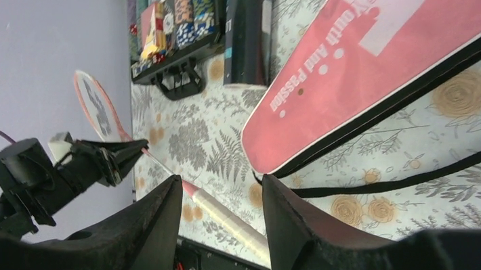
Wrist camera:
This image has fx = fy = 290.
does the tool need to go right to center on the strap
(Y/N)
Y

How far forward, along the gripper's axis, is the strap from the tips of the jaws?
roughly 0.077 meters

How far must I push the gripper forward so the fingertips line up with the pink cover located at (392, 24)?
roughly 0.190 meters

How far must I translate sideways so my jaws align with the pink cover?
right by 0.167 meters

